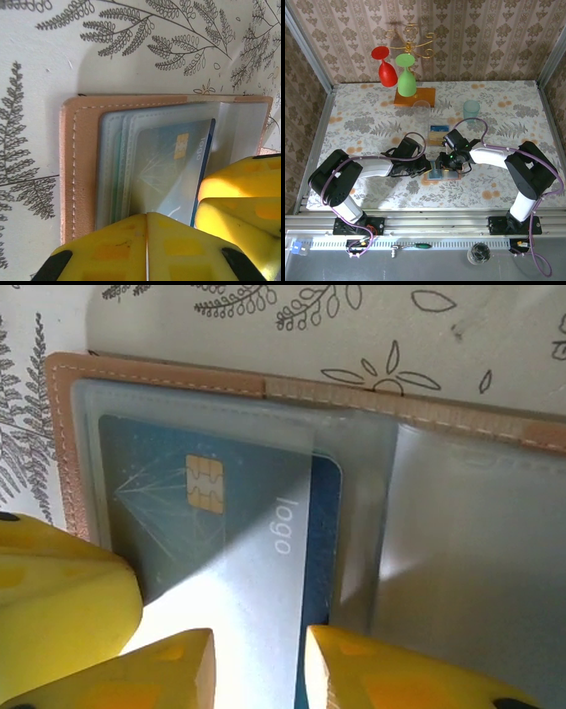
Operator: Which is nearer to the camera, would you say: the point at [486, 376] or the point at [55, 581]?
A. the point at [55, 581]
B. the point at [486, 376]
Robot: B
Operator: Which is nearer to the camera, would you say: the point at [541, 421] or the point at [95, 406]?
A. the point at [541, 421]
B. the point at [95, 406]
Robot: A
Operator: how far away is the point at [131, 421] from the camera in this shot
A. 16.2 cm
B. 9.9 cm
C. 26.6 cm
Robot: B
